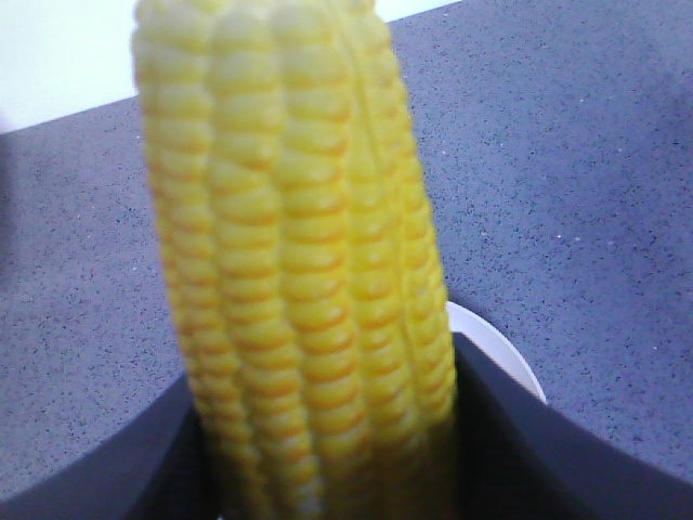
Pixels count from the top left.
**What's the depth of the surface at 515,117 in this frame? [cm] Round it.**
approximately 46 cm

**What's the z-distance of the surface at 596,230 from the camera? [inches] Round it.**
approximately 16 in

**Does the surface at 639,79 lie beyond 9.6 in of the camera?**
yes

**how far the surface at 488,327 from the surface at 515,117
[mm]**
approximately 195 mm

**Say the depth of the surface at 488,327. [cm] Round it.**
approximately 37 cm

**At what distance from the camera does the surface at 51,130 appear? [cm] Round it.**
approximately 53 cm

